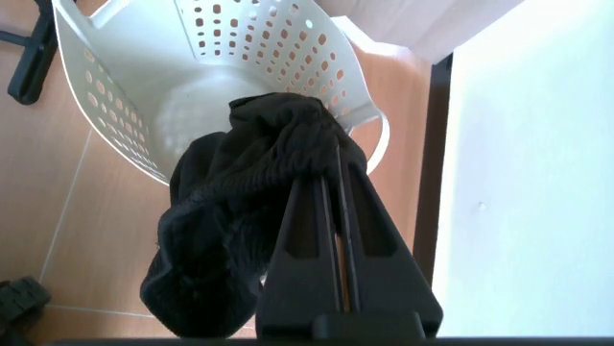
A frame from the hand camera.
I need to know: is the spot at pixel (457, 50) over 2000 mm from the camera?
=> Nope.
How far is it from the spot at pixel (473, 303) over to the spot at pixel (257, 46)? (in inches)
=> approx 26 in
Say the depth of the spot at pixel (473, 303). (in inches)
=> The spot at pixel (473, 303) sits about 24 in away.
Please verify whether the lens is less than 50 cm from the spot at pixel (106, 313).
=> Nope.
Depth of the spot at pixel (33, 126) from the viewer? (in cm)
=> 62 cm.
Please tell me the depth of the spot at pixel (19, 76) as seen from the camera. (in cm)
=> About 60 cm.
